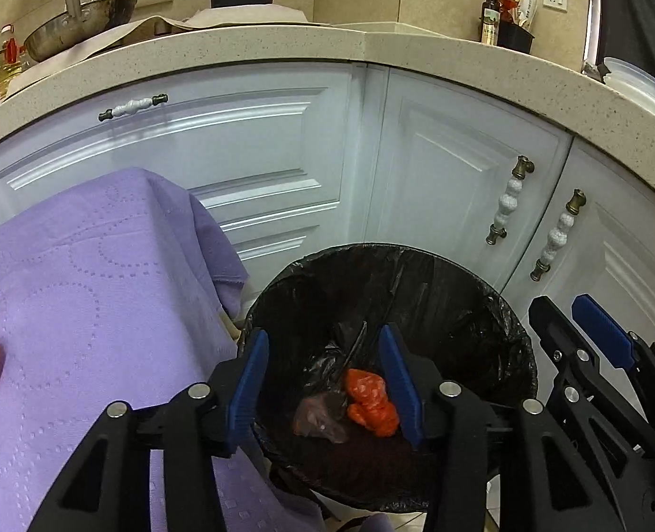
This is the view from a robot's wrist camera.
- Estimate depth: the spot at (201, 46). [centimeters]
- approximately 31.0 centimeters
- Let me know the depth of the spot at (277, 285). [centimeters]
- approximately 27.7 centimeters
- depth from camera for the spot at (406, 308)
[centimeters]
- approximately 34.5 centimeters
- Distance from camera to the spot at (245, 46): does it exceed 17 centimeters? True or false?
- true
